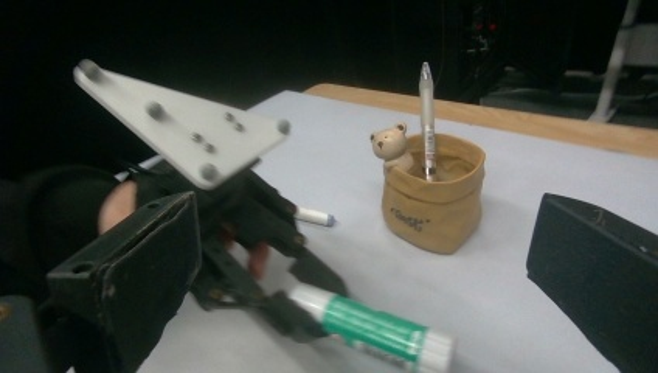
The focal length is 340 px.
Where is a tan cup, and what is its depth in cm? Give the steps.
Pixel: (430, 209)
Endpoints: (384, 189), (480, 196)
Size in the image = √((480 − 384)² + (196 − 189)²) = 96 px
Real size ≈ 7.4 cm
Distance from the camera = focal length × real size / size in the image = 340 × 7.4 / 96 = 26.2 cm
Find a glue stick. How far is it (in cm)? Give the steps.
Pixel: (391, 338)
Endpoints: (362, 350), (376, 312)
Size in the image = √((376 − 362)² + (350 − 312)²) = 40 px
Real size ≈ 2.1 cm
Distance from the camera = focal length × real size / size in the image = 340 × 2.1 / 40 = 17.9 cm
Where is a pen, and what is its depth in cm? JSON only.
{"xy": [425, 86], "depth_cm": 28.1}
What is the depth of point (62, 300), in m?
0.054
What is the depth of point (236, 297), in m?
0.185
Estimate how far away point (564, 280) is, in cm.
7.7
